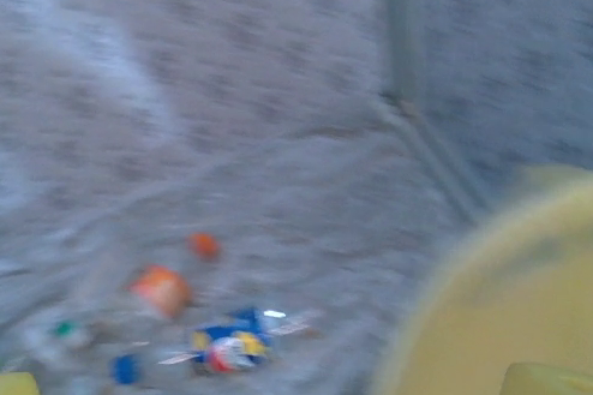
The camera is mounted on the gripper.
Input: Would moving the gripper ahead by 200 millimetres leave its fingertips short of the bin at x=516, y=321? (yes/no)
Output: No.
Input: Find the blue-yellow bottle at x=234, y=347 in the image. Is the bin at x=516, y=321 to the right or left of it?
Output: right
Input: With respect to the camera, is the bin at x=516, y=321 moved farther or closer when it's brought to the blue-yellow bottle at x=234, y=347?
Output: farther
